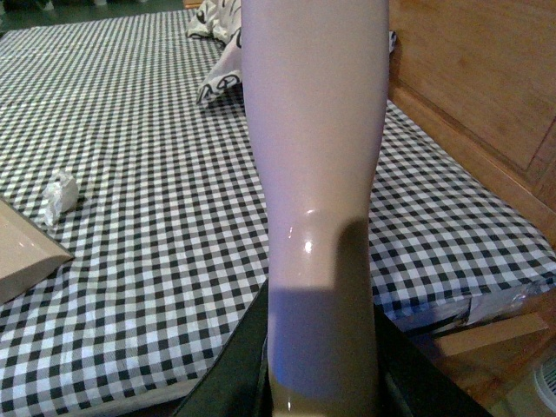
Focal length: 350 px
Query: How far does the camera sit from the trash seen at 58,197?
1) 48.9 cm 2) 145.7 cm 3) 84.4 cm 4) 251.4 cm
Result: 1
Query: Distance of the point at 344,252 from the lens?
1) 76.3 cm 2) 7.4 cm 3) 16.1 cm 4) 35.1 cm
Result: 2
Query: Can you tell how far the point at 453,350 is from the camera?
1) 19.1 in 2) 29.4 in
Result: 1
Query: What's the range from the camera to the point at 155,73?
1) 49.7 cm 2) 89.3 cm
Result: 2
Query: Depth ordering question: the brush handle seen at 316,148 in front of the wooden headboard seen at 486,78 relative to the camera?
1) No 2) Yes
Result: 2
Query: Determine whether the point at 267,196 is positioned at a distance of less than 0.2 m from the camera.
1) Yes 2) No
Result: 1
